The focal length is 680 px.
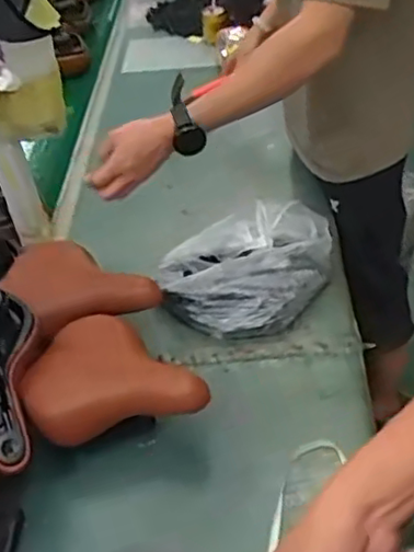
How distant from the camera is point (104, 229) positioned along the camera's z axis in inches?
49.47

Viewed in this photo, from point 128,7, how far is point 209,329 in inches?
57.59

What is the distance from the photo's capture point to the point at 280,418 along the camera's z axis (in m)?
0.91

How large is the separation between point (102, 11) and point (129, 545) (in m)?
1.82

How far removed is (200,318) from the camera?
104.6 cm

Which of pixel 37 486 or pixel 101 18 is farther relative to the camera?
pixel 101 18

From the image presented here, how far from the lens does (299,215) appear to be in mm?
1119

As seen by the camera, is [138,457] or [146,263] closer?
[138,457]

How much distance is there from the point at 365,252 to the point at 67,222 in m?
0.55

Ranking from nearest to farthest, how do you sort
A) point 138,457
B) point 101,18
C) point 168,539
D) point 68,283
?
point 168,539
point 138,457
point 68,283
point 101,18

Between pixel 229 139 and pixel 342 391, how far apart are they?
2.075 ft

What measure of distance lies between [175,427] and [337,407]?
21.8cm

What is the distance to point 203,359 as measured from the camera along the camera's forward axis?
3.322ft

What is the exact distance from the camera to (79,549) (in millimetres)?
813

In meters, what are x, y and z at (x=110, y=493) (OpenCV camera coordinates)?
(-0.120, 0.271, 0.861)

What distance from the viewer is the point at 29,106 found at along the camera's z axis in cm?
105.2

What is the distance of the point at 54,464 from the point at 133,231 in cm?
51.3

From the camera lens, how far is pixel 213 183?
54.67 inches

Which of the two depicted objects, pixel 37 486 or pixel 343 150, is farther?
pixel 343 150

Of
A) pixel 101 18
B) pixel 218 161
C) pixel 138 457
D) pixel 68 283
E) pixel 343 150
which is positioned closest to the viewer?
pixel 138 457

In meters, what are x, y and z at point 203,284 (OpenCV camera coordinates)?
(-0.005, 0.012, 1.046)

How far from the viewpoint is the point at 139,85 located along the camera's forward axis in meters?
1.74

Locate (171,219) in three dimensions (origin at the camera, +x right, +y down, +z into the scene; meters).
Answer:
(-0.067, -0.109, 1.320)
